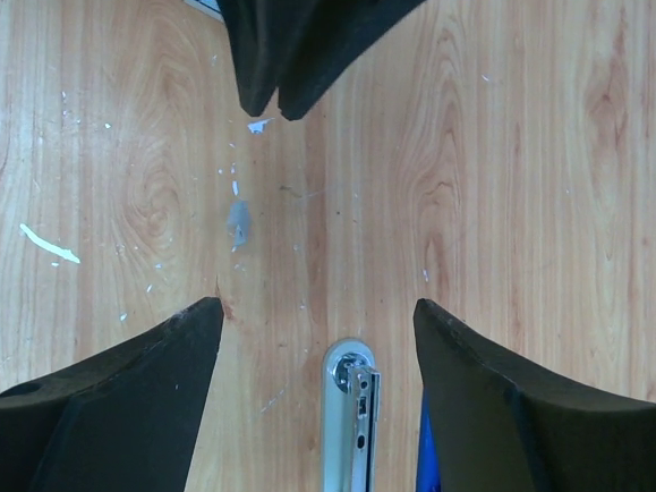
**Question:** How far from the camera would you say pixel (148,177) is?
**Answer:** Approx. 260 mm

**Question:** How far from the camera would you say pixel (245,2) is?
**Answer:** Approx. 131 mm

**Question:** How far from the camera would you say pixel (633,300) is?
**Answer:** Approx. 417 mm

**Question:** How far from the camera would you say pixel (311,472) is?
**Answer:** Approx. 297 mm

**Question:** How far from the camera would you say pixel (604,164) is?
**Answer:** Approx. 401 mm

